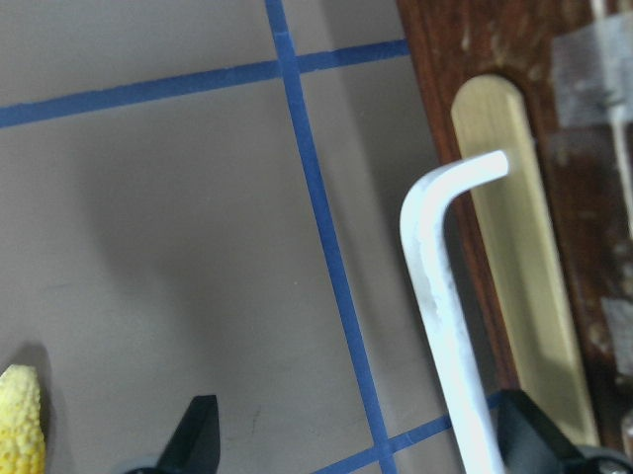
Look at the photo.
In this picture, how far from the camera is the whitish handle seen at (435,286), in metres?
Approx. 0.128 m.

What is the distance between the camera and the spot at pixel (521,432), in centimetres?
Approx. 12.8 cm.

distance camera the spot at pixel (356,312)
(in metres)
Approx. 0.281 m.

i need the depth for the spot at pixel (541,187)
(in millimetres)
Approx. 124 mm.

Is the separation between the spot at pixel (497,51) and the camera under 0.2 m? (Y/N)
Y.

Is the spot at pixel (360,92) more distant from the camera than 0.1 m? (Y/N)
Y.

